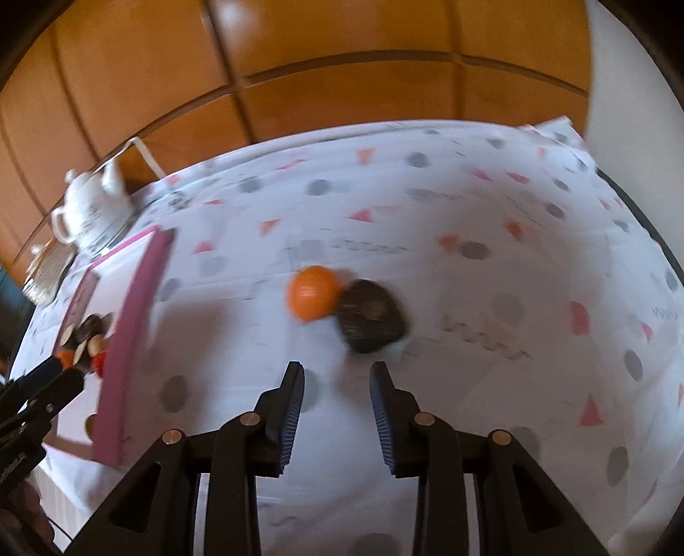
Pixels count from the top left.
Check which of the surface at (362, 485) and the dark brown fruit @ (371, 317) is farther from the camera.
The dark brown fruit @ (371, 317) is farther.

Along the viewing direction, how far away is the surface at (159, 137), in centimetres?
Maybe 36.1 centimetres.

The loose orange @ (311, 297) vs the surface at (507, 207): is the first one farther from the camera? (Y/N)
N

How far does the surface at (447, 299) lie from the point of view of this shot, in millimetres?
Approximately 189 millimetres.

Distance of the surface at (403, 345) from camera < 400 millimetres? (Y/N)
Y

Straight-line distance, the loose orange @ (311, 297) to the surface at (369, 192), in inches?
Roughly 7.3 inches.

